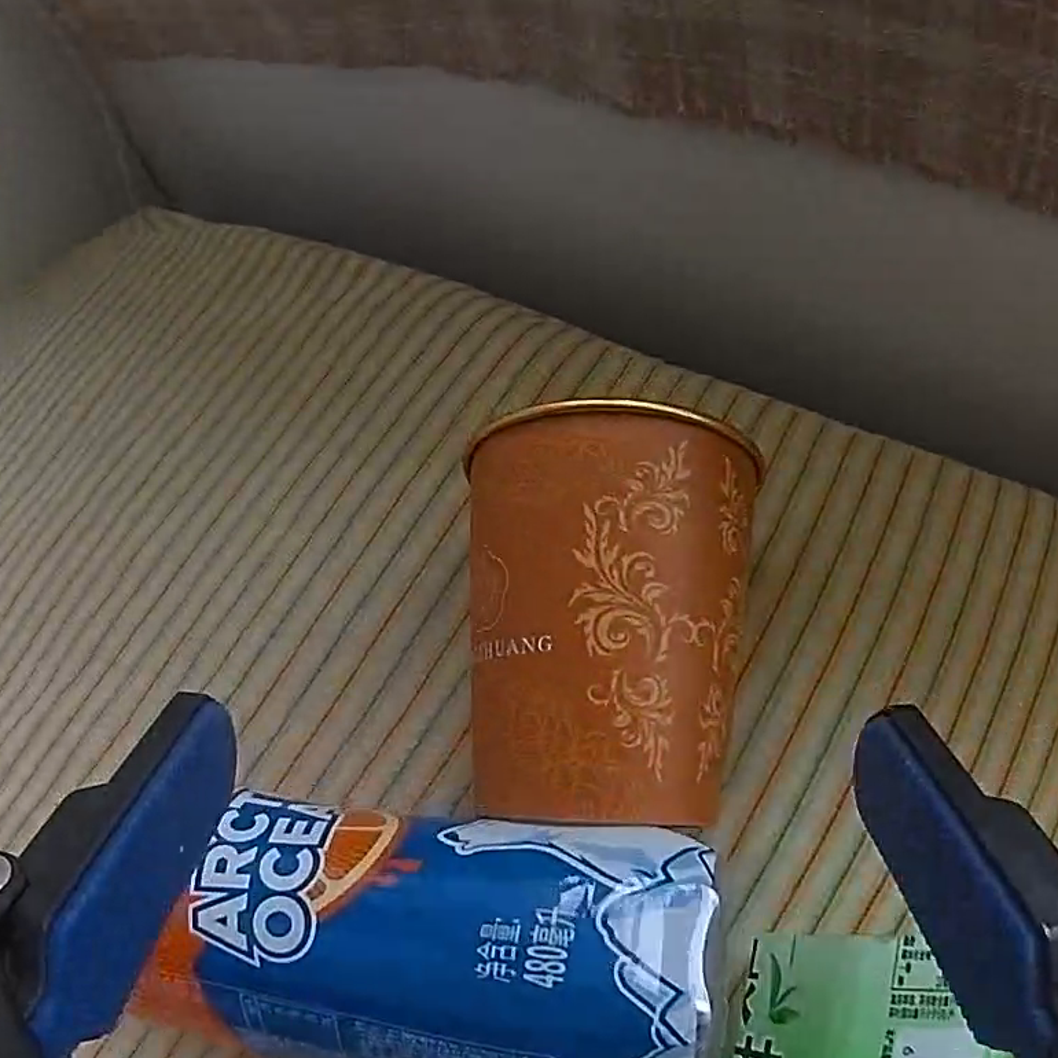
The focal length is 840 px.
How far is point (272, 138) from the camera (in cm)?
33.8
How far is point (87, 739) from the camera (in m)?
0.228
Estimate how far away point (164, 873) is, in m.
0.080
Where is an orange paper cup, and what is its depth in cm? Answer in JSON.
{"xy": [613, 628], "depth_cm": 15.9}
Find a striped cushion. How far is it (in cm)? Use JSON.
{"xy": [204, 447], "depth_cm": 28.4}
